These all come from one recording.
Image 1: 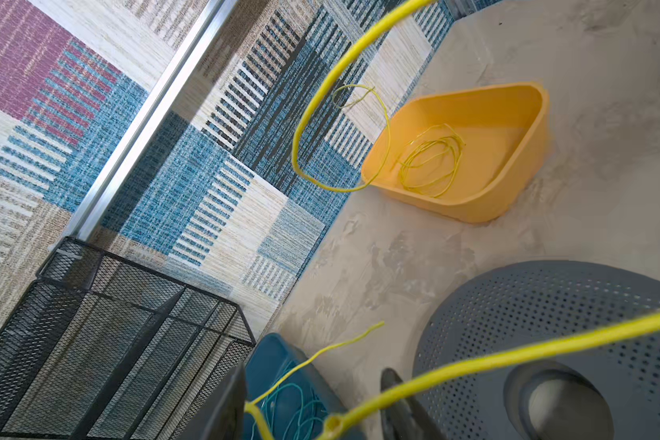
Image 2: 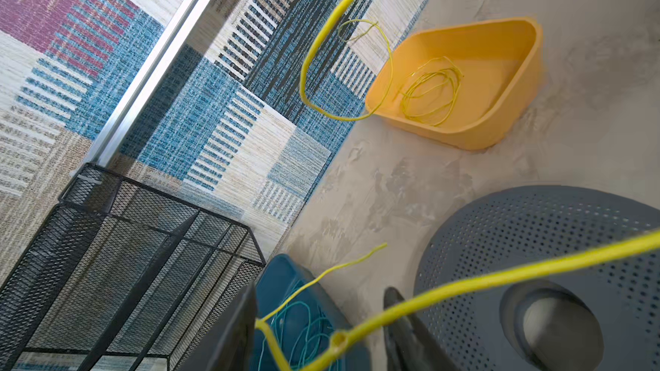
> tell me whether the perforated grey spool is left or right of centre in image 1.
Right.
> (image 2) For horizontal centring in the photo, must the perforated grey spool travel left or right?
Left.
